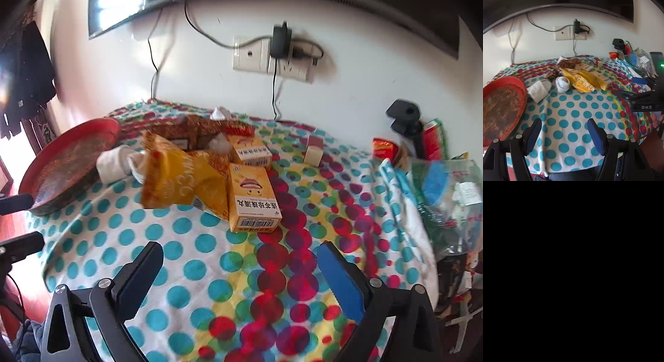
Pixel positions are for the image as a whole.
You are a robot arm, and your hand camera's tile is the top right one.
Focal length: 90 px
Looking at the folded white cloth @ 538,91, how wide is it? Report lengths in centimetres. 5.3 centimetres.
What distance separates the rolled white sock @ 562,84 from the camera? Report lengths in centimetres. 23.5 centimetres.
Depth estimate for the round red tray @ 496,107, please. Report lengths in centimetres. 25.2 centimetres.
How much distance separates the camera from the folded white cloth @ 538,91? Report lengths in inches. 9.6 inches.
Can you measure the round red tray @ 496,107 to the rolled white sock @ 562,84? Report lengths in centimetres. 27.2 centimetres.
